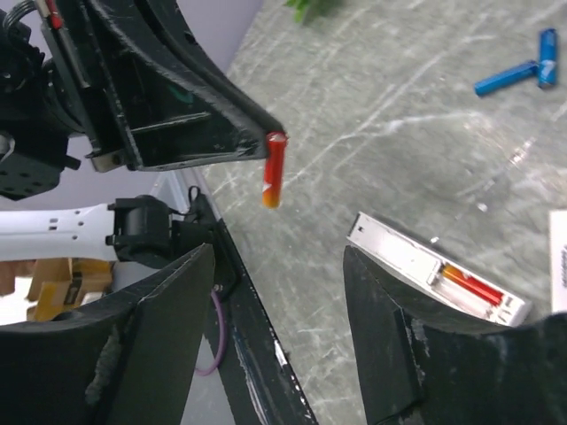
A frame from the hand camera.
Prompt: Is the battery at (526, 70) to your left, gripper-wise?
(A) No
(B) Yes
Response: (A)

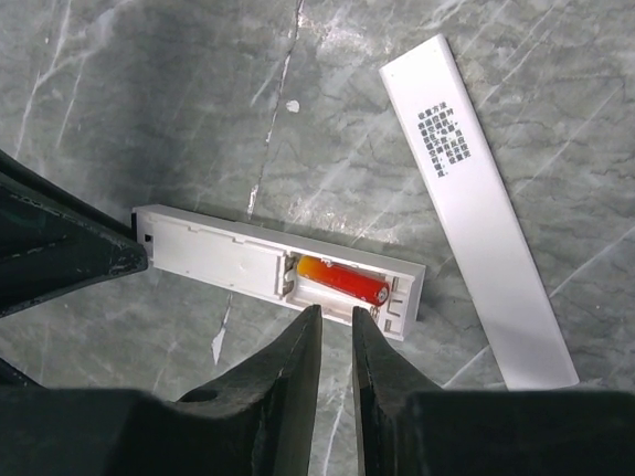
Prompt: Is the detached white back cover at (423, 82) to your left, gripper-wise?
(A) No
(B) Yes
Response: (A)

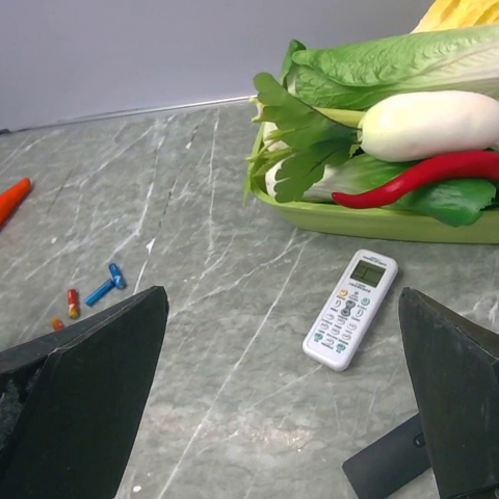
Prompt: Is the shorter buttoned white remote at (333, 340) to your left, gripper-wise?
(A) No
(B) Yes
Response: (A)

